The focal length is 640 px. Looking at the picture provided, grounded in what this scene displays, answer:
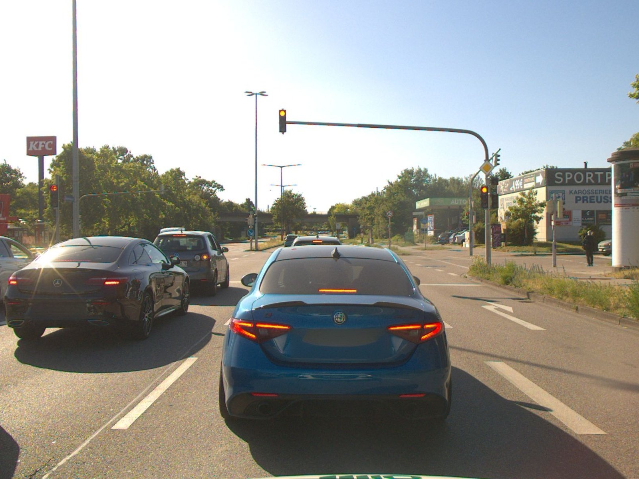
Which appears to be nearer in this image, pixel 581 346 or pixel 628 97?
pixel 581 346

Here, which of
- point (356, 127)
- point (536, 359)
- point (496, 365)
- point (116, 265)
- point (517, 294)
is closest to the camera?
point (496, 365)

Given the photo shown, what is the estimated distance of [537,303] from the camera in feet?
50.5

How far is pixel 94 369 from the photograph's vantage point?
7532 mm

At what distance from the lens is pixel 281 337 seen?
4576mm

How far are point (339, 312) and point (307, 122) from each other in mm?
20863

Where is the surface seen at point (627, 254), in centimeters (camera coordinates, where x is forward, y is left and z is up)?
(2232, -1078, -49)

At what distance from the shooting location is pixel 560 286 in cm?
1542

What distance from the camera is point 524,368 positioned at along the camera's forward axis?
7.67 meters

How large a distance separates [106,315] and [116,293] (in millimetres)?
298

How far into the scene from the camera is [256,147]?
61464 millimetres

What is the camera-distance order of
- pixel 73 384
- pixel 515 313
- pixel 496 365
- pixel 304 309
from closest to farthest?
pixel 304 309 → pixel 73 384 → pixel 496 365 → pixel 515 313

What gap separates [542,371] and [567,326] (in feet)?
13.7

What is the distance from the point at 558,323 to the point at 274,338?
8.55 metres

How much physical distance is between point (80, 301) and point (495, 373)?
5.34m

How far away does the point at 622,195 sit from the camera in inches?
882

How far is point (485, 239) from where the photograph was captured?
62.2 metres

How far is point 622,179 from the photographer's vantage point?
73.5ft

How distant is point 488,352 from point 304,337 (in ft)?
15.5

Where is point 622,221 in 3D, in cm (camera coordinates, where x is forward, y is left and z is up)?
(2240, -1065, 60)

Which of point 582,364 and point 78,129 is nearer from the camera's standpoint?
point 582,364

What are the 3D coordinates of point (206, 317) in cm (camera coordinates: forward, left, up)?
(1194, 208, -138)

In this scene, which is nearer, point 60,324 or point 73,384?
point 73,384
